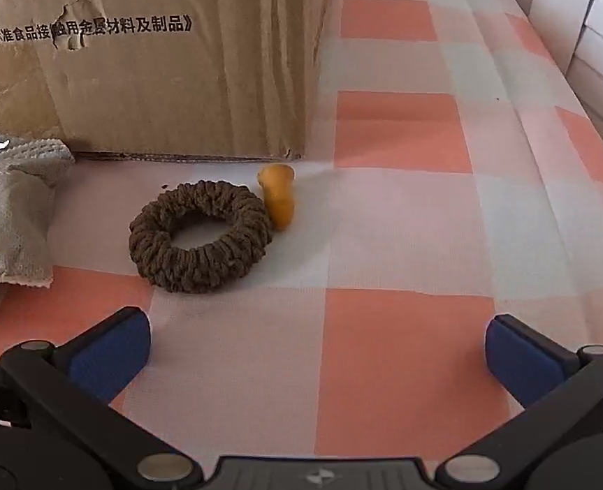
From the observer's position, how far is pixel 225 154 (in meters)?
0.196

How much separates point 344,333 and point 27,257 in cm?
10.0

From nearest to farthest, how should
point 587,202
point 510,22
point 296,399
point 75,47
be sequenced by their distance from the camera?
point 296,399 < point 75,47 < point 587,202 < point 510,22

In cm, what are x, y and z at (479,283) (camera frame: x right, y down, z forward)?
(5.8, 1.3, 16.5)

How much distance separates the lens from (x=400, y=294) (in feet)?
0.535

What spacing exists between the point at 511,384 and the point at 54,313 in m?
0.141

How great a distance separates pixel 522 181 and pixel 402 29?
0.134 meters

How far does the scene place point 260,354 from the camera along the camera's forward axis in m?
0.152

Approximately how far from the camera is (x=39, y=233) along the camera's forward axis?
0.158m

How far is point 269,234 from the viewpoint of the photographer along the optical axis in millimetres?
173

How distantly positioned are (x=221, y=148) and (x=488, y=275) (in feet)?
0.354

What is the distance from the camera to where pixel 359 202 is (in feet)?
0.624

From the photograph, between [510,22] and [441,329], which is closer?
[441,329]

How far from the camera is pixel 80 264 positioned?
174mm

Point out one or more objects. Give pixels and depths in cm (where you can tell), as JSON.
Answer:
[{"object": "box", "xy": [170, 82], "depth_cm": 17.2}, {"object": "hair tie", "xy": [200, 236]}]

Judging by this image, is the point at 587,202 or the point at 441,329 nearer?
the point at 441,329

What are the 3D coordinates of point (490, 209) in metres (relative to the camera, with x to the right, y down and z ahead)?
(0.071, -0.012, 0.187)

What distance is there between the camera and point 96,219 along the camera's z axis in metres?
0.188
